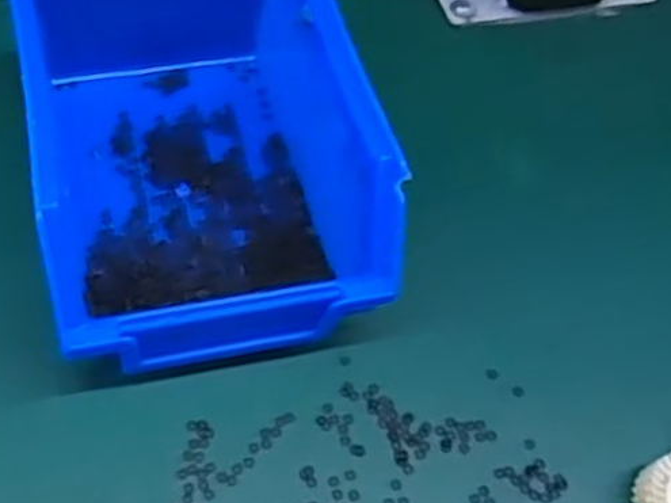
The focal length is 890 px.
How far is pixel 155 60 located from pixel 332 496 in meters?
0.178

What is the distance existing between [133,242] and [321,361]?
0.252ft

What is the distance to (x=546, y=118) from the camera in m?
0.383

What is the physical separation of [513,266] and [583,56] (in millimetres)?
120

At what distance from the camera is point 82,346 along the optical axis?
0.249 m

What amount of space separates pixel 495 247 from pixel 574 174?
53 mm

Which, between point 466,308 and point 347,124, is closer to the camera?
point 347,124

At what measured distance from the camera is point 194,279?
30.1cm

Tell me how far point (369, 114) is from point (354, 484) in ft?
0.378

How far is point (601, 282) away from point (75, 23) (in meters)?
0.216

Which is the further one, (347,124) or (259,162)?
(259,162)

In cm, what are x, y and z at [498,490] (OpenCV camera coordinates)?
(4.9, 7.4, 29.6)

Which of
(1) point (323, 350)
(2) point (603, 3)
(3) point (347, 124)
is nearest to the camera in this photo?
(3) point (347, 124)

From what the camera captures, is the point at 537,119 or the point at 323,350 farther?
the point at 537,119

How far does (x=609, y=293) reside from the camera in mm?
342

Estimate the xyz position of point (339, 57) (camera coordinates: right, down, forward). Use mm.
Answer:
(1, -61, 279)

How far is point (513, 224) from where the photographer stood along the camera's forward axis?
34.8 cm

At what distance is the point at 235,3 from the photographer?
0.335 metres

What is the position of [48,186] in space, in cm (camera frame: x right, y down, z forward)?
(-8.0, -1.8, 23.7)

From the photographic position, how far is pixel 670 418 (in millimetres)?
322

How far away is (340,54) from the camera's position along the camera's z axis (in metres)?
0.279

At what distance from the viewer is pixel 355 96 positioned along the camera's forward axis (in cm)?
27.3

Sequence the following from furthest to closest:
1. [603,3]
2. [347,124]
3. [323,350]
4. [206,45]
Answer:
[603,3] → [206,45] → [323,350] → [347,124]
